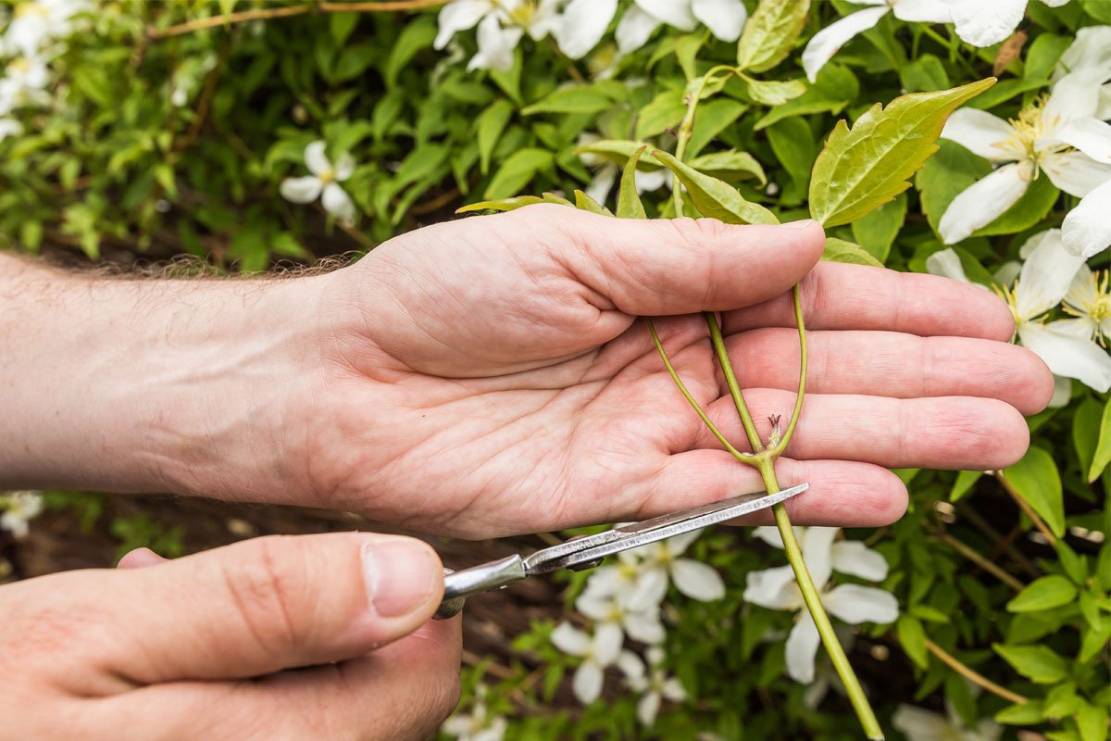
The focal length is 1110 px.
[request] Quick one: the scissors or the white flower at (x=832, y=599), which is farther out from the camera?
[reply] the white flower
